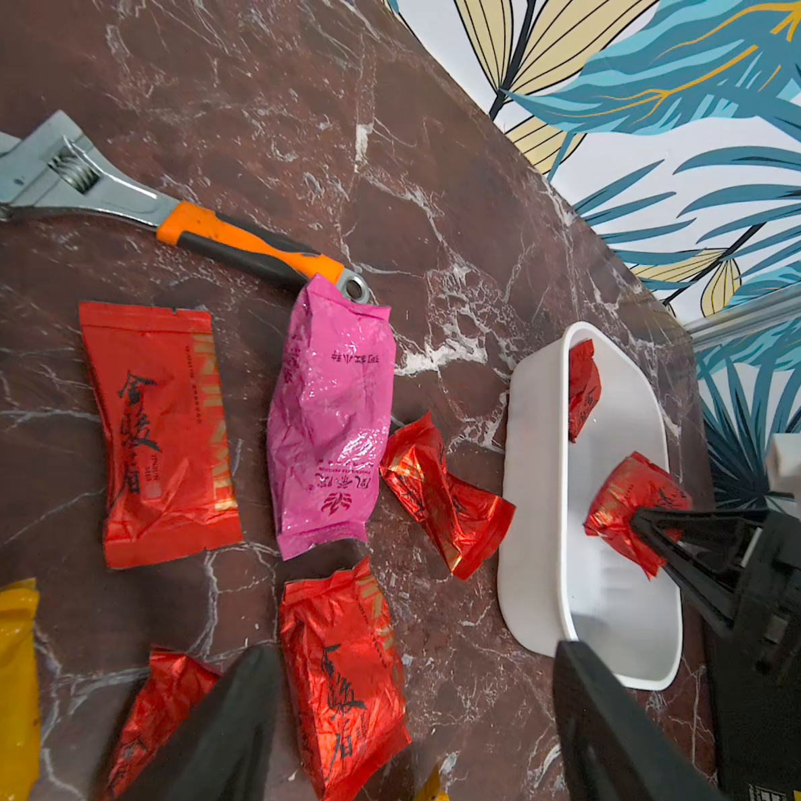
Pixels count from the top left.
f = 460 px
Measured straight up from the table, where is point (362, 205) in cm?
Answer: 0.0 centimeters.
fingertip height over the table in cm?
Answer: 15.0 centimeters.
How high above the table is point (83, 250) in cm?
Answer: 0.0 centimeters.
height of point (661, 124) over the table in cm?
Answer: 10.9 centimeters.
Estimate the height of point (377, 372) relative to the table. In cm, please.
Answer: 4.8 centimeters.
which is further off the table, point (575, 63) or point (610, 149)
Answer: Point (575, 63).
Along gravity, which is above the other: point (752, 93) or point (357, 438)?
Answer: Point (752, 93).
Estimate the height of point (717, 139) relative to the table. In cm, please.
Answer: 14.4 centimeters.
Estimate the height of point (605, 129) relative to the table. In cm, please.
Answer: 6.4 centimeters.
